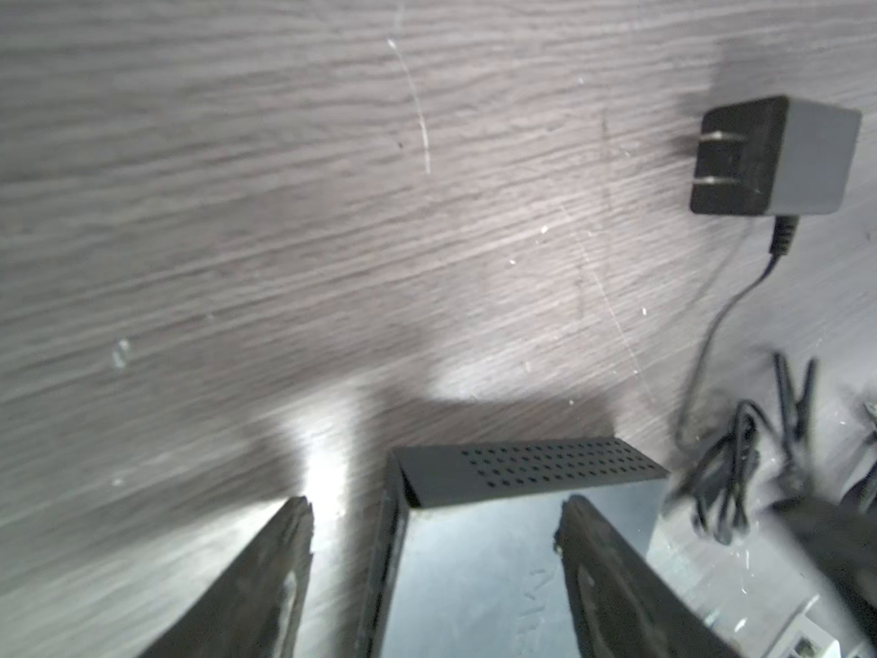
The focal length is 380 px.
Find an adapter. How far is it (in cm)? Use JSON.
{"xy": [775, 146], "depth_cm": 11.9}
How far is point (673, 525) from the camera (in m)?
0.191
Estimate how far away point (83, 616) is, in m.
0.088
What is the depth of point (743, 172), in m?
0.127
